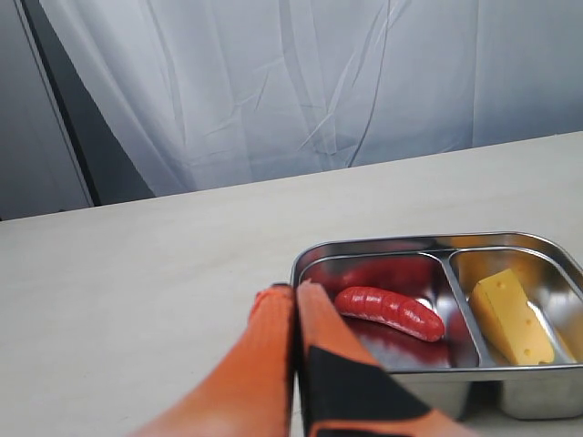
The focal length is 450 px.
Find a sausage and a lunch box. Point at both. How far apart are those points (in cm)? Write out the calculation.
Sausage: at (395, 309), depth: about 38.2 cm
Lunch box: at (442, 268), depth: about 38.7 cm
Gap in the image plane: about 5.4 cm
Depth gap = 38.7 - 38.2 = 0.5 cm
Distance = sqrt(gap in the image plane^2 + depth gap^2) = sqrt(5.4^2 + 0.5^2) = 5.4 cm
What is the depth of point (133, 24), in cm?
66.9
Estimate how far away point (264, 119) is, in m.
0.760
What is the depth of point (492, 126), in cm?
81.6
